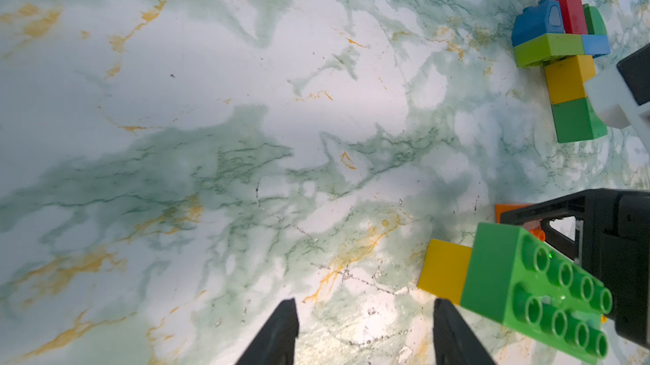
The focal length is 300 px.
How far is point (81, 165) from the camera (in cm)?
12.0
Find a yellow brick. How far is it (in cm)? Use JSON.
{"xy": [443, 269], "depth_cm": 18.9}
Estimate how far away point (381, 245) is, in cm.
18.8
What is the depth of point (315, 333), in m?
0.161
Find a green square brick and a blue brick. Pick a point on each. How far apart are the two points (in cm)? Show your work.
Green square brick: pixel (578, 125), depth ≈ 28.9 cm
Blue brick: pixel (540, 19), depth ≈ 26.2 cm
Gap across the image ≈ 10.2 cm
Depth gap = 28.9 - 26.2 = 2.7 cm
Straight-line distance = sqrt(gap across the image^2 + depth gap^2) = sqrt(10.2^2 + 2.7^2) = 10.6 cm
